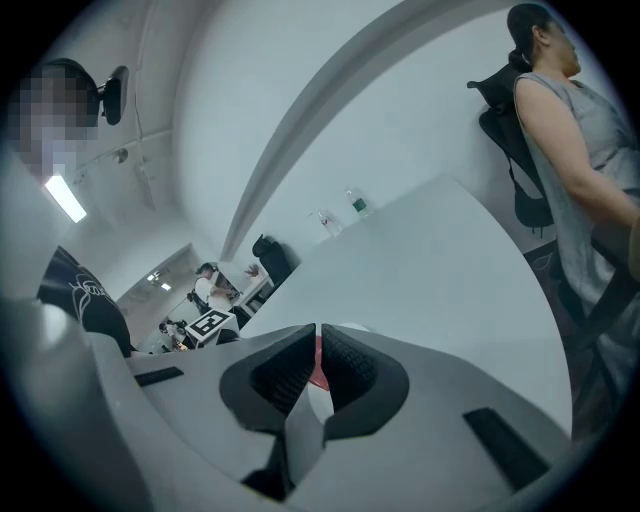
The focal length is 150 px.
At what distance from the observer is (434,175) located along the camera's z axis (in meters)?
0.59

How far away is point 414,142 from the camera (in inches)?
21.80

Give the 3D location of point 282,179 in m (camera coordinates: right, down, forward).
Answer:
(-0.285, -0.539, 1.026)

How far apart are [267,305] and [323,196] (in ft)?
2.46

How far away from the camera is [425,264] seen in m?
0.25

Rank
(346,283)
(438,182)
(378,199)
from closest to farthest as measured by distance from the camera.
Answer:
(346,283) → (438,182) → (378,199)

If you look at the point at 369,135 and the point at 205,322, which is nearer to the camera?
the point at 205,322

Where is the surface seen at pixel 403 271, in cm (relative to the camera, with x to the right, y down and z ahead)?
(16.6, 3.7, 28.2)

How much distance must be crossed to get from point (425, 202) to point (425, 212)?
0.286ft

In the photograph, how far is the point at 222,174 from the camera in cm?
108.9

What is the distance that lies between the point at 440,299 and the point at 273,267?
4.886ft

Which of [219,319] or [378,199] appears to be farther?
[378,199]

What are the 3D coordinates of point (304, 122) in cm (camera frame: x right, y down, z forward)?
(-9.9, -76.2, 71.9)

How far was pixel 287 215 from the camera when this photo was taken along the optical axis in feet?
3.96

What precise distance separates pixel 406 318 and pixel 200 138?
185.0 cm

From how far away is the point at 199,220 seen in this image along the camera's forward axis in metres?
1.88

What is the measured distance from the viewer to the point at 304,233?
1.23 meters

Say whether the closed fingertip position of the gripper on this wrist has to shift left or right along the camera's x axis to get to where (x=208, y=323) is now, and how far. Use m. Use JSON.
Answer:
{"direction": "left", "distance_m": 0.159}

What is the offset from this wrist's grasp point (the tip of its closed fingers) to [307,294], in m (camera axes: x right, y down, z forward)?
(-0.042, 0.094, 0.416)

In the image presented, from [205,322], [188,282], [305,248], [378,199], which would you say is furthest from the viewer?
[188,282]

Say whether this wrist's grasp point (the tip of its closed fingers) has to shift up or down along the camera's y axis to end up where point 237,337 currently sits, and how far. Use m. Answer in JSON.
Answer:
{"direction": "down", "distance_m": 0.063}

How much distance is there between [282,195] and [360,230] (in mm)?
709

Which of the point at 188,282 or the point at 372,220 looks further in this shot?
the point at 188,282

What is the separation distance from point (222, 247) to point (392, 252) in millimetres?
2203

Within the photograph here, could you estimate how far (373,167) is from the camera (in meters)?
0.72

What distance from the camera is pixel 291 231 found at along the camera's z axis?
1292 millimetres

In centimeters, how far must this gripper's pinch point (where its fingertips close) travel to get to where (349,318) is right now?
19.8
